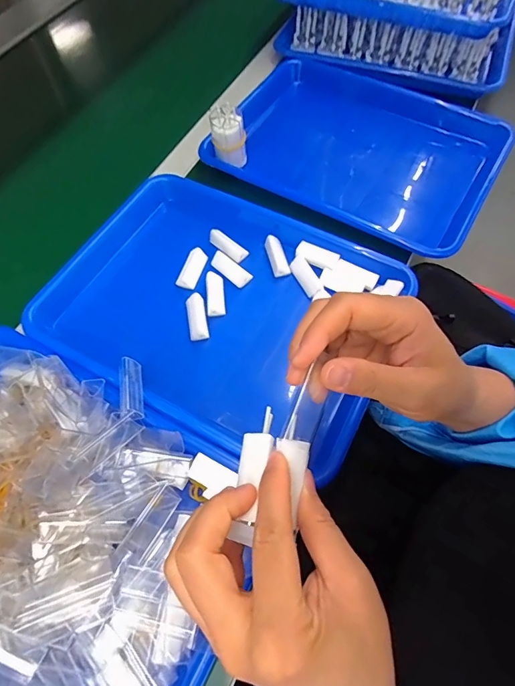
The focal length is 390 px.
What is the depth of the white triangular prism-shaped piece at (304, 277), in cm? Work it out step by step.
Endpoints: (294, 257), (321, 297)
Actual size ≈ 5.0 cm
Size in the image = √((321 - 294)² + (297 - 257)²) = 48 px
Depth = focal length · actual size / size in the image = 390 · 5.0 / 48 = 40.6 cm
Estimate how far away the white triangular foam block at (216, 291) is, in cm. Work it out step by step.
Endpoints: (212, 271), (215, 317)
Actual size ≈ 4.8 cm
Size in the image = √((215 - 212)² + (317 - 271)²) = 46 px
Depth = focal length · actual size / size in the image = 390 · 4.8 / 46 = 40.7 cm
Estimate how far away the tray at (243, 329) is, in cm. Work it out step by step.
Endpoints: (29, 301), (353, 438)
Actual size ≈ 35.6 cm
Size in the image = √((353 - 29)² + (438 - 301)²) = 352 px
Depth = focal length · actual size / size in the image = 390 · 35.6 / 352 = 39.4 cm
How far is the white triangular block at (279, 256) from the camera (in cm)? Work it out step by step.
Endpoints: (269, 235), (283, 277)
Actual size ≈ 4.8 cm
Size in the image = √((283 - 269)² + (277 - 235)²) = 44 px
Depth = focal length · actual size / size in the image = 390 · 4.8 / 44 = 42.5 cm
